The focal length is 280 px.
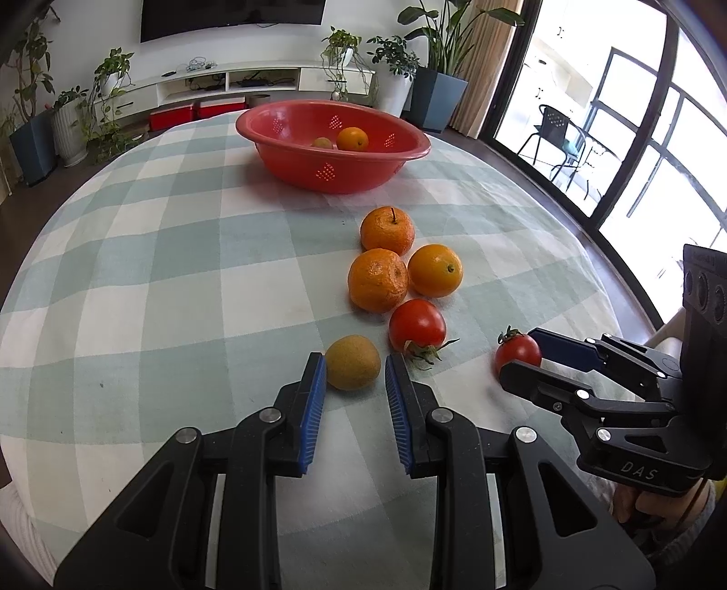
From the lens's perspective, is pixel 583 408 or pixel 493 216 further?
pixel 493 216

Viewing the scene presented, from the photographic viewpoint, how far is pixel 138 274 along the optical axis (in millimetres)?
153

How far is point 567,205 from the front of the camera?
167.1 centimetres

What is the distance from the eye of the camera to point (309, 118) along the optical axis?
30.1 cm

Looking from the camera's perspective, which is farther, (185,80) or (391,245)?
(185,80)

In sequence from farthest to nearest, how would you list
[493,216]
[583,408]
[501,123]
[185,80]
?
[501,123] → [185,80] → [493,216] → [583,408]

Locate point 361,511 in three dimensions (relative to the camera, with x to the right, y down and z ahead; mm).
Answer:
(3, 99, 97)

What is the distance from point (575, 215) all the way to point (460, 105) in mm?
1402

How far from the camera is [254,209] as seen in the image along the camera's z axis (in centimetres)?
21.7

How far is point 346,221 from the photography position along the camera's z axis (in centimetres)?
22.4

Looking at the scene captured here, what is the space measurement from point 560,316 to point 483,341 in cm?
10.4

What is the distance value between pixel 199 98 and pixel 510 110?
2.694 meters

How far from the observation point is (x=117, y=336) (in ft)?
0.401

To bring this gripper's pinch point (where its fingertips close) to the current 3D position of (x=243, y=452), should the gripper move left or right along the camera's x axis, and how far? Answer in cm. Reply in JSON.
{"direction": "left", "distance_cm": 2.9}

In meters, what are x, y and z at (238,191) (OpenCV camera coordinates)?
(-0.106, -0.091, 0.232)

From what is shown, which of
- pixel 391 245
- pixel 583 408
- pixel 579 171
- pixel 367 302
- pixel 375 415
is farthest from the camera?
pixel 579 171

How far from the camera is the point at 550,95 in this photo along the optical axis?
1.697 meters

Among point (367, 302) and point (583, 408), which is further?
point (367, 302)

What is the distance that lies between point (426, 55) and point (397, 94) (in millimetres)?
542

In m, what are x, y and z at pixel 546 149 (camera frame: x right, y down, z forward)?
(1.763, -1.292, 1.894)

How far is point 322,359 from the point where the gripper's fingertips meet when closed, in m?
0.019

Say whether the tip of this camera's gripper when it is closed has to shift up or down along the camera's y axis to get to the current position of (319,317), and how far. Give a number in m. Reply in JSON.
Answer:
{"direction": "up", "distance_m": 0.019}

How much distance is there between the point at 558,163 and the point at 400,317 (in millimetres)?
2752

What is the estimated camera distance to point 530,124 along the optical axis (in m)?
1.927

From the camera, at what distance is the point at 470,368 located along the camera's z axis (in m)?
0.157

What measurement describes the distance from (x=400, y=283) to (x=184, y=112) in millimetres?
2125

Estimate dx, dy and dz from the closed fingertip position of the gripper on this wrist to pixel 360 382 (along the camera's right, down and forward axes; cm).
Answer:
(0.3, 0.9, -0.2)
